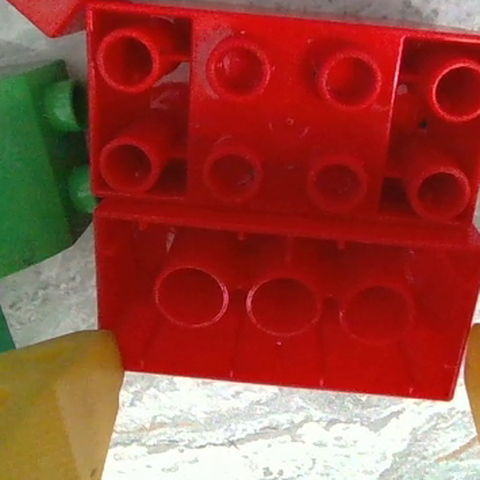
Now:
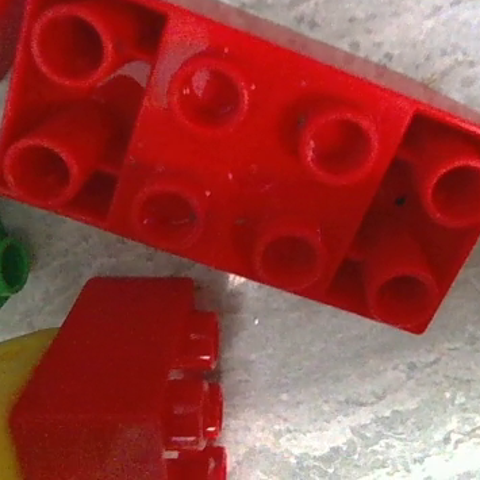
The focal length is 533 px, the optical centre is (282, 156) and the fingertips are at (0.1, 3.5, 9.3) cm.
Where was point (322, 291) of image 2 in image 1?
[374, 210]
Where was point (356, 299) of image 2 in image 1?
[403, 209]
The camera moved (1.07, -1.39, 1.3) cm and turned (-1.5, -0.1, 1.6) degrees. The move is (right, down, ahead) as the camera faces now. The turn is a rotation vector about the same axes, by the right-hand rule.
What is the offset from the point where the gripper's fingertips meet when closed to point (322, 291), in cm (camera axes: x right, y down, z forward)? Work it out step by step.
In image 1: (374, 210)
Lens distortion: small
Corrected for the turn = (374, 210) rotated by (1.5, 0.1, -1.6) degrees = (376, 193)
Shift in y = 193 - 291 = -98 px
Pixels from centre = 193 - 156 = 37 px
Depth = (focal length * move down - pixels from centre * move ahead) / shift = (533 * (-1.39) - 37 * 1.3) / (-98) = (-740.87 - 48.1) / (-98) = -788.97 / (-98) = 8.1 cm
Right of the camera = (x - centre x) * depth / focal length = (322 - 282) * 8.1 / 533 = 0.6 cm
Down from the camera = (y - centre y) * depth / focal length = (291 - 156) * 8.1 / 533 = 2.1 cm
From the fingertips = (right, down, depth) - fingertips = (0.6, 2.1, 8.1) - (0.1, 3.5, 9.3) = (0.5, -1.4, -1.2) cm
Between the fingers? no
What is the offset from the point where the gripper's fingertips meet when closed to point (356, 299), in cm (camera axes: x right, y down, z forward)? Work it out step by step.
In image 1: (403, 209)
Lens distortion: small
Corrected for the turn = (403, 209) rotated by (1.5, 0.1, -1.6) degrees = (405, 192)
Shift in y = 192 - 299 = -107 px
Pixels from centre = 192 - 156 = 36 px
Depth = (focal length * move down - pixels from centre * move ahead) / shift = (533 * (-1.39) - 36 * 1.3) / (-107) = (-740.87 - 46.8) / (-107) = -787.67 / (-107) = 7.4 cm
Right of the camera = (x - centre x) * depth / focal length = (356 - 282) * 7.4 / 533 = 1.0 cm
Down from the camera = (y - centre y) * depth / focal length = (299 - 156) * 7.4 / 533 = 2.0 cm
From the fingertips = (right, down, depth) - fingertips = (1.0, 2.0, 7.4) - (0.1, 3.5, 9.3) = (0.9, -1.5, -1.9) cm
Between the fingers? no
